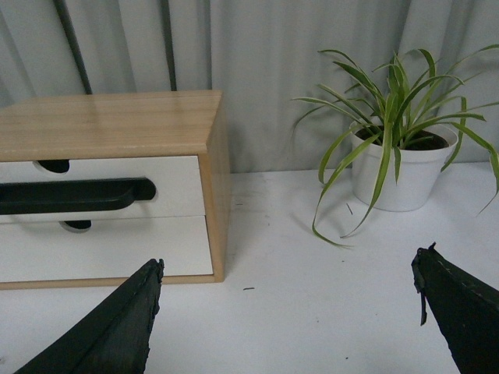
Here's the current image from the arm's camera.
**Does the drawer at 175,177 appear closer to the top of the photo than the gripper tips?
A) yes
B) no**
A

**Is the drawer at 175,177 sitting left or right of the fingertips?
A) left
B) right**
A

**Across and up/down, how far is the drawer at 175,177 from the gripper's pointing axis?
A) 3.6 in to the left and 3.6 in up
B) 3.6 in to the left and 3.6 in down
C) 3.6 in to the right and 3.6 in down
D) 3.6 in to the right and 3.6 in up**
B

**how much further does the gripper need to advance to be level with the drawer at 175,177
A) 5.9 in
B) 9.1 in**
B

